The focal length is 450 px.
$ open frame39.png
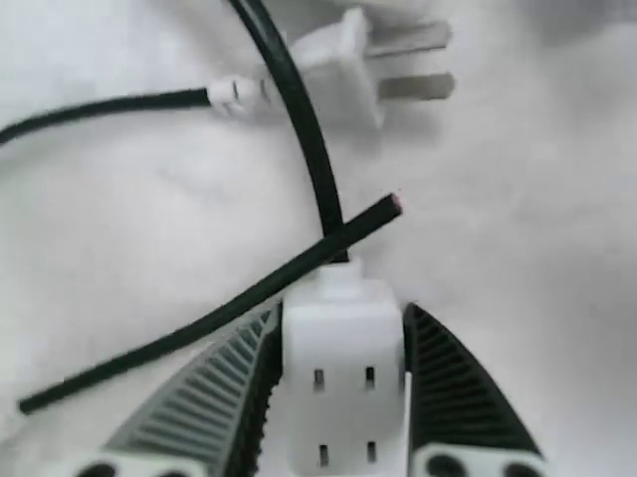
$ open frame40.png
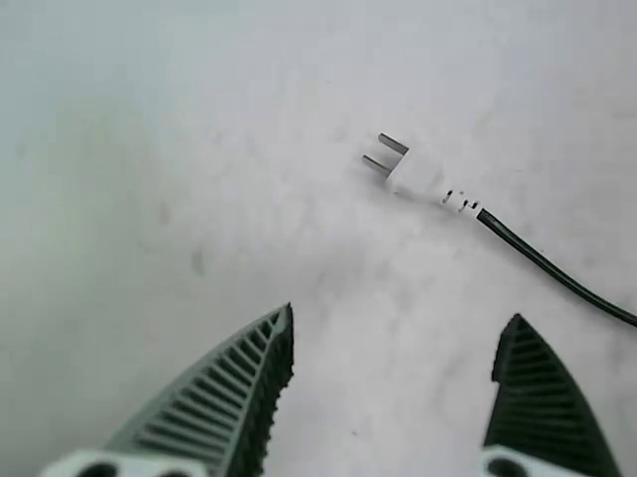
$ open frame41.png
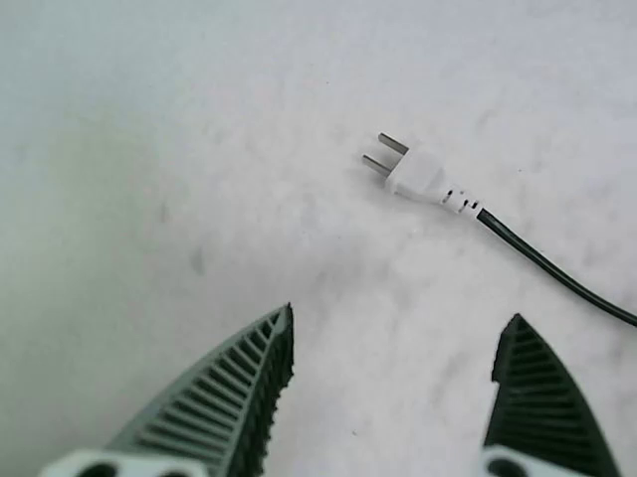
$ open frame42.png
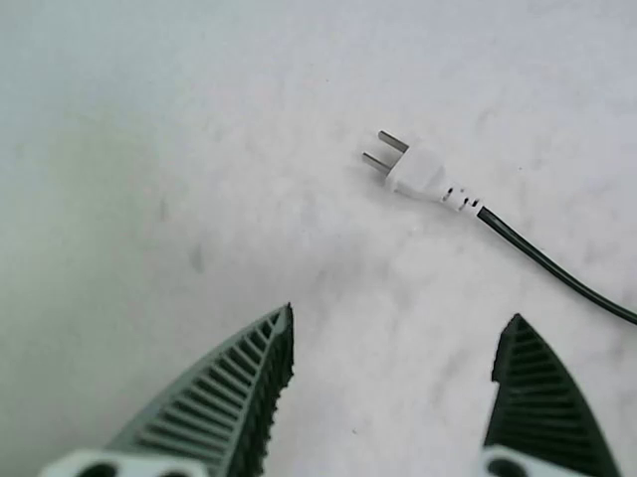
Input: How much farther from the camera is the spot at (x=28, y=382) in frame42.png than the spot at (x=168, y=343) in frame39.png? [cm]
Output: 2.9 cm
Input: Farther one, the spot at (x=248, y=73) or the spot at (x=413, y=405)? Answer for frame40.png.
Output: The spot at (x=248, y=73)
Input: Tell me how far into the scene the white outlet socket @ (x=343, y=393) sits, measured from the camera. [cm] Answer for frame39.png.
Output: 11.3 cm
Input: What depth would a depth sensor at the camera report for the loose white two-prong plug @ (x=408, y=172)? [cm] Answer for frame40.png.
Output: 16.5 cm
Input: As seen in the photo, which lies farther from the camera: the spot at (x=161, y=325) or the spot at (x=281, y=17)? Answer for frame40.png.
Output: The spot at (x=281, y=17)
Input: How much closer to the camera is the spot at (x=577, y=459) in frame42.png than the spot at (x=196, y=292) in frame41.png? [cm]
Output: 8.6 cm
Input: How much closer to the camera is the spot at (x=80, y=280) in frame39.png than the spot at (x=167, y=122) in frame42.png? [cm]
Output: 4.7 cm
